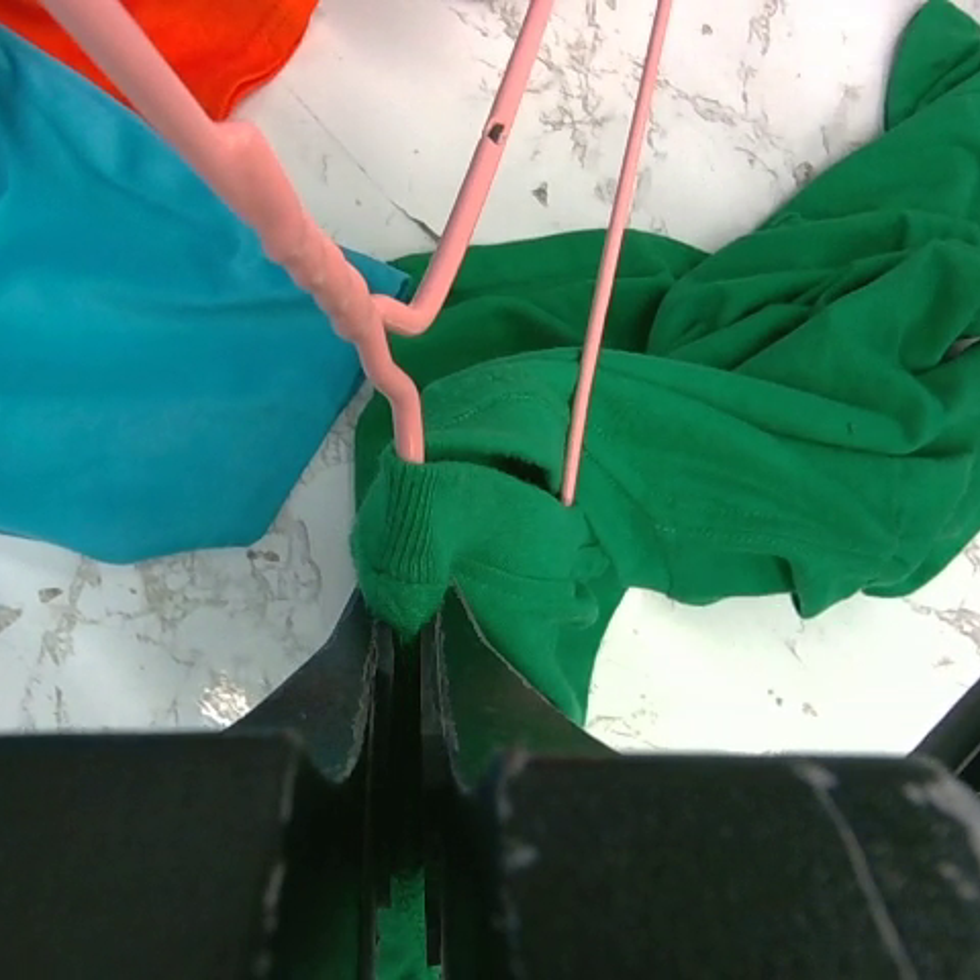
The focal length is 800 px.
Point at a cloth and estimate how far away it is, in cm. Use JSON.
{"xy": [25, 335], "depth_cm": 32.2}
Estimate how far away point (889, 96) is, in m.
0.383
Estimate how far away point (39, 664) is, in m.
0.323
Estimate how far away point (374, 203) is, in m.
0.353
